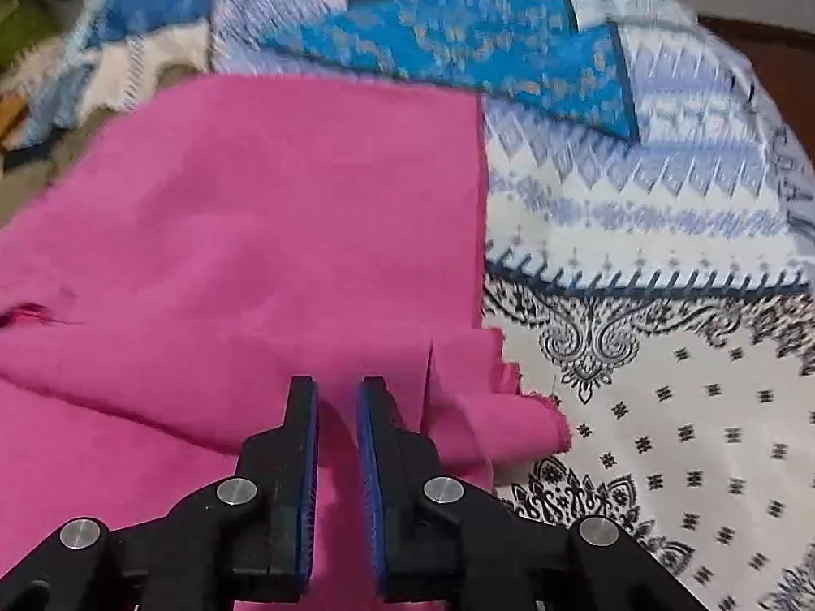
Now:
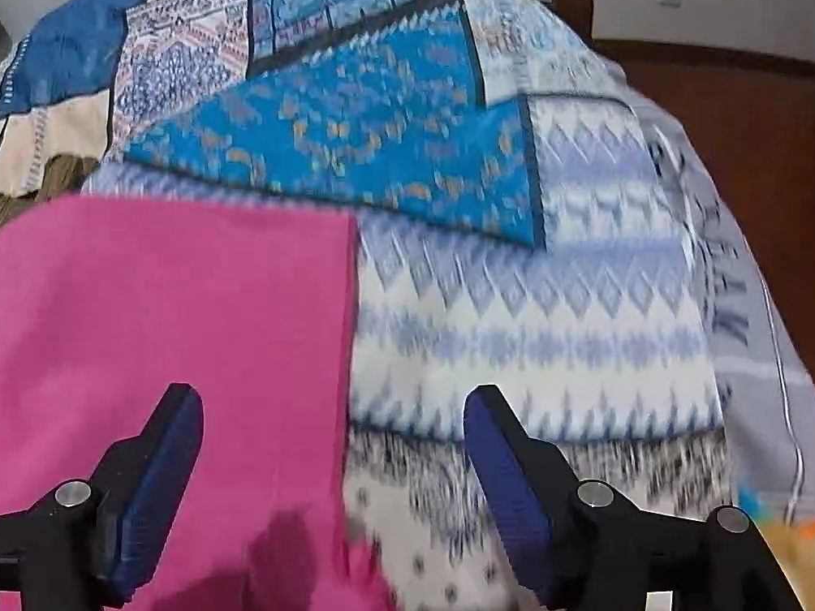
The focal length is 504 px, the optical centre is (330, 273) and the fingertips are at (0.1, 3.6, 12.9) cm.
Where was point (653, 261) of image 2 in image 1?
[735, 158]
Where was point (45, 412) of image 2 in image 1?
[185, 250]
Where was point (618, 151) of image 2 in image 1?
[698, 70]
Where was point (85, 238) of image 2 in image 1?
[221, 108]
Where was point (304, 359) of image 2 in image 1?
[444, 206]
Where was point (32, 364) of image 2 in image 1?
[171, 208]
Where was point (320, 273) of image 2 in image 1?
[453, 139]
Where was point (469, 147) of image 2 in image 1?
[568, 60]
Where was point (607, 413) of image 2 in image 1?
[709, 273]
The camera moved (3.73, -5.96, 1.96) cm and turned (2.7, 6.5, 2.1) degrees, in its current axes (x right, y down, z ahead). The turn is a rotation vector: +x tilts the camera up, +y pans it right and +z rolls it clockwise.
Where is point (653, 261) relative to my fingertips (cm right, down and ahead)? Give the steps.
In image 1: (735, 158)
Lens distortion: too large to triangulate
Estimated depth ≈ 23.1 cm
Right of the camera ≈ 17.4 cm
Down from the camera ≈ -0.7 cm
Offset = (right, down, depth) - fingertips = (17.4, -0.7, 23.1) - (0.1, 3.6, 12.9) = (17.3, -4.3, 10.2) cm
Would closing now pinch that exact spot? no
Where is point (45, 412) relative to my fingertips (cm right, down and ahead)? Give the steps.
In image 1: (185, 250)
Lens distortion: too large to triangulate
Estimated depth ≈ 18.1 cm
Right of the camera ≈ -11.9 cm
Down from the camera ≈ 5.8 cm
Offset = (right, down, depth) - fingertips = (-11.9, 5.8, 18.1) - (0.1, 3.6, 12.9) = (-12.0, 2.2, 5.2) cm
Would closing now pinch that exact spot? no
